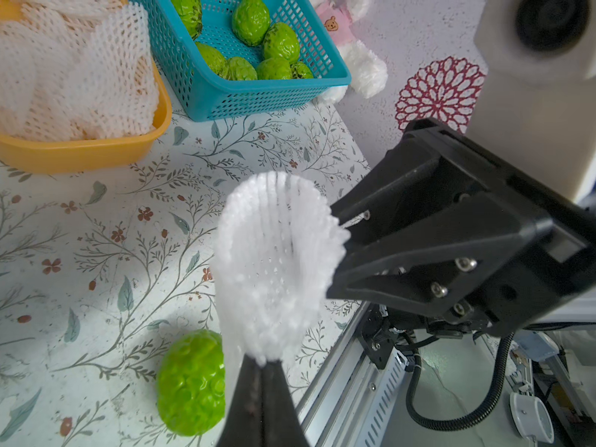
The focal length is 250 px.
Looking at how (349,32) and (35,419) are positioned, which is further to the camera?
(349,32)

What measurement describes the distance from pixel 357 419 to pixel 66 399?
1.101ft

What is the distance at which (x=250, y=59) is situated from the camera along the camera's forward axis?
0.478 meters

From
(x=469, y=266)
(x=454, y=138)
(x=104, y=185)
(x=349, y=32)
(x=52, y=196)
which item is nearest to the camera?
(x=469, y=266)

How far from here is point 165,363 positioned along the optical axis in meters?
0.194

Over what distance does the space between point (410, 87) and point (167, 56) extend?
514 mm

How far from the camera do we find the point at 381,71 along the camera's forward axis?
0.541 metres

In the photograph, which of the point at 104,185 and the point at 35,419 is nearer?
the point at 35,419

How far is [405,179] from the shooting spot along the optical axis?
0.122 meters

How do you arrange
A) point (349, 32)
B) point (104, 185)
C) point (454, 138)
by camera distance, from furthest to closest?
point (349, 32) → point (104, 185) → point (454, 138)

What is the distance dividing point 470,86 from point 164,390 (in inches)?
26.88

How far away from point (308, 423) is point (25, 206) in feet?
1.191

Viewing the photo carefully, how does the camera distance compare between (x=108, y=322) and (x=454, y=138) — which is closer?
(x=454, y=138)

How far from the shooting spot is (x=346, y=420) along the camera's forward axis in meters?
0.340

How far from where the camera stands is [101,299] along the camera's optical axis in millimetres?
204

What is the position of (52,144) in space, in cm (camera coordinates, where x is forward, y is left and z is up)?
(16.6, 18.8, 5.7)

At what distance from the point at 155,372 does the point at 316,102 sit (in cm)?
56.1

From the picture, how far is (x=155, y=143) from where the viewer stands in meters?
0.287

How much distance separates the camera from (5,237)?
0.568 ft

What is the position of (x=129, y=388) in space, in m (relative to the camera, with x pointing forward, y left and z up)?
(0.199, 0.146, -0.134)

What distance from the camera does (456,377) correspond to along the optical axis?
54.4 cm

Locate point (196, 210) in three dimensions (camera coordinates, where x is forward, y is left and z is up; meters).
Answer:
(0.294, 0.127, 0.015)

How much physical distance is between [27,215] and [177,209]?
13.1cm
